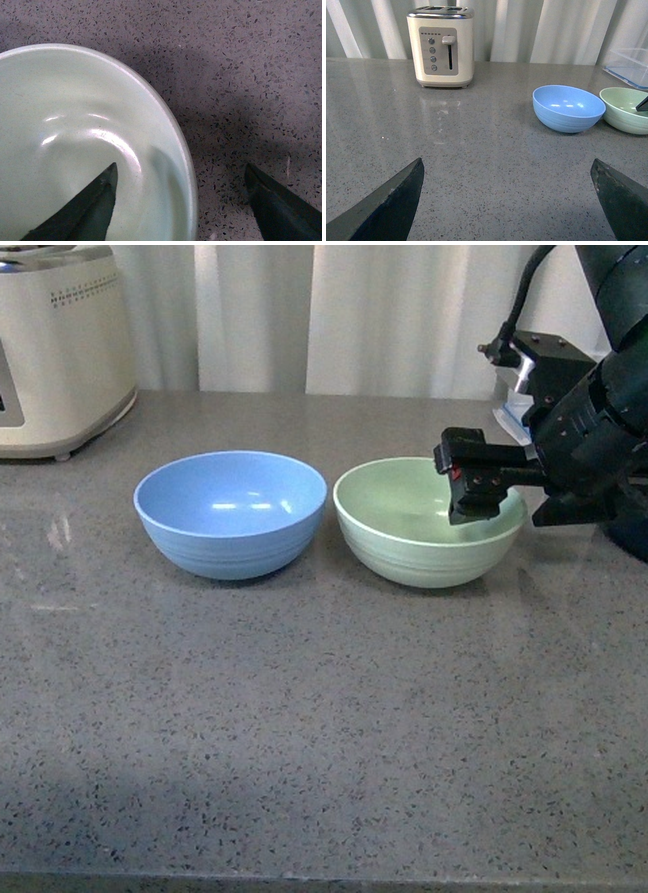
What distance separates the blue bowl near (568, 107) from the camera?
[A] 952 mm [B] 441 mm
B
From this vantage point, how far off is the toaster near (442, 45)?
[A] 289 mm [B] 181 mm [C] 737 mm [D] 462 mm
D
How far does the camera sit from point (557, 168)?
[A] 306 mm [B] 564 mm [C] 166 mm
A
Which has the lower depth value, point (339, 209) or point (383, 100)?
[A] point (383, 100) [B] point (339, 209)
B
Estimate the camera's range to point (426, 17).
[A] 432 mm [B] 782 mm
A
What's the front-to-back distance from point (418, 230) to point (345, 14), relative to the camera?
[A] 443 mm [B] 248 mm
A
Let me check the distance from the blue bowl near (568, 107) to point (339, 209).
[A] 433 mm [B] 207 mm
A
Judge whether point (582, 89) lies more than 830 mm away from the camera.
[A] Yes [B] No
B
